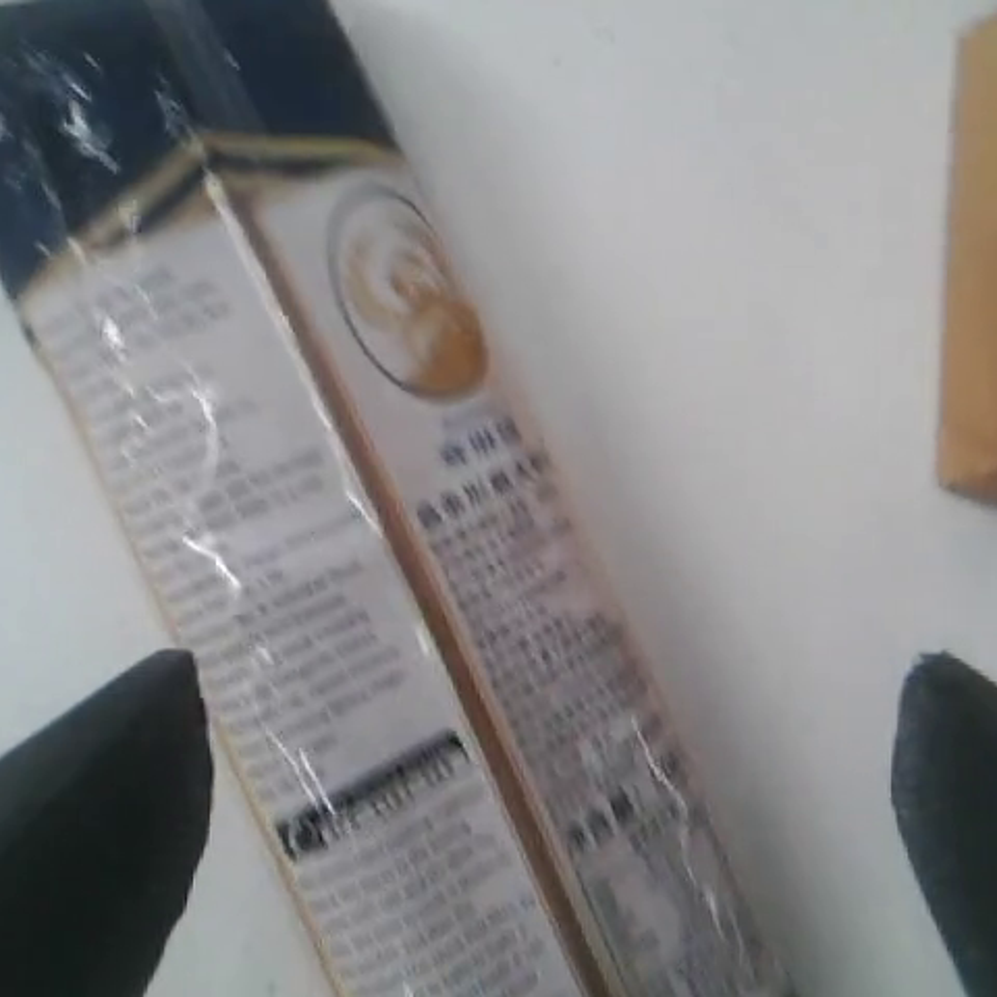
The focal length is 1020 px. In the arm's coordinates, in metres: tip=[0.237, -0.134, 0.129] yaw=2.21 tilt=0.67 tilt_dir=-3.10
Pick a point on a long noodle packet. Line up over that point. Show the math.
Long noodle packet: at (341, 520)
Spot straight below the gripper: (368, 689)
Offset right in the image ~ -0.007 m
Offset up in the image ~ 0.033 m
Image right, in the arm's axes = (cos(yaw), sin(yaw)) = (cos(2.21), sin(2.21)) = (-0.597, 0.803)
Image up, in the arm's axes = (-sin(yaw), cos(yaw)) = (-0.803, -0.597)
Move = offset right * image right + offset up * image up = -0.007 * (-0.597, 0.803) + 0.033 * (-0.803, -0.597) = (-0.022, -0.025) m
Target = tip + move = (0.237, -0.134) + (-0.022, -0.025) = (0.215, -0.159) m
Length of the move = sqrt((-0.022)**2 + (-0.025)**2) = 0.033 m
Lined up already (within 0.02 m)? 0.033 >= 0.02, so no
